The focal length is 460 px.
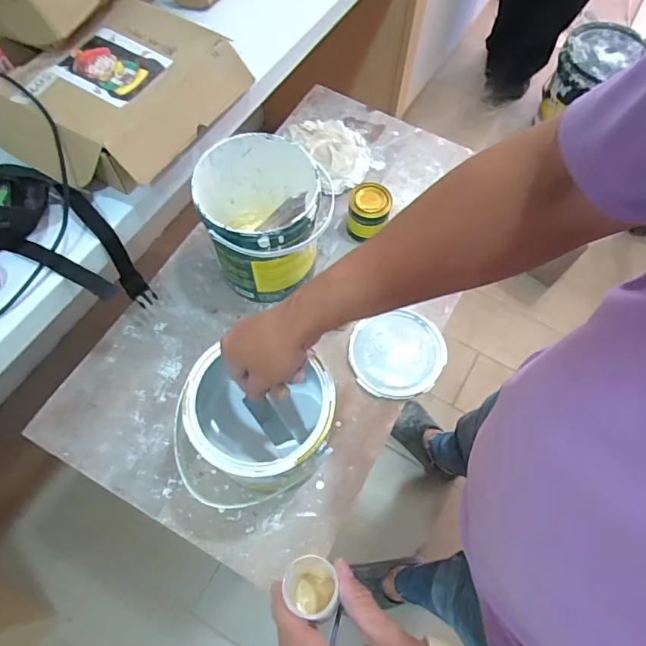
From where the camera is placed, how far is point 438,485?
4.141 ft

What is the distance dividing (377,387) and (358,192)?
1.037ft

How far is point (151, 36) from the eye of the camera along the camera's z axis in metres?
0.69

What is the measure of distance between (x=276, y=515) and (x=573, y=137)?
56.7 centimetres

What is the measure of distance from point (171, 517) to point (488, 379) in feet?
3.62

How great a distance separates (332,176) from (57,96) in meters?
0.45

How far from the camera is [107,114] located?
626 mm

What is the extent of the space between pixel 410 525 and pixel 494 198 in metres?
1.09

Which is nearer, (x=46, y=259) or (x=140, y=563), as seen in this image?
(x=46, y=259)

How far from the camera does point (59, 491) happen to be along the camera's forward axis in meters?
1.22

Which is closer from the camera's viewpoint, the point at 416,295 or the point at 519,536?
the point at 519,536

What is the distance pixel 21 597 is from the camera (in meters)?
1.10

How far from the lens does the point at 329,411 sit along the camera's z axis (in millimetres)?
502

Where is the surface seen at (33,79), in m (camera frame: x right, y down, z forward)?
(-0.390, -0.328, 0.646)

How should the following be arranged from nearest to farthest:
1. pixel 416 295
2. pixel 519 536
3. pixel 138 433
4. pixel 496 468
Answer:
1. pixel 519 536
2. pixel 496 468
3. pixel 416 295
4. pixel 138 433

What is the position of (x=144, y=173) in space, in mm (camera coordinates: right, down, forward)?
(-233, -195, 619)

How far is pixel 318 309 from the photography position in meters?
0.40

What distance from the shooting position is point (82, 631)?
3.657 ft

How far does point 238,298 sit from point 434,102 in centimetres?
148.8

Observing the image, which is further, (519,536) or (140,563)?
(140,563)

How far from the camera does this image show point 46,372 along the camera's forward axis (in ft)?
4.90

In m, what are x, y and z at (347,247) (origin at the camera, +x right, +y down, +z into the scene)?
(0.045, -0.139, 0.859)

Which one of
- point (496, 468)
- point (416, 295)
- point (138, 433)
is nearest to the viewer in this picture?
point (496, 468)
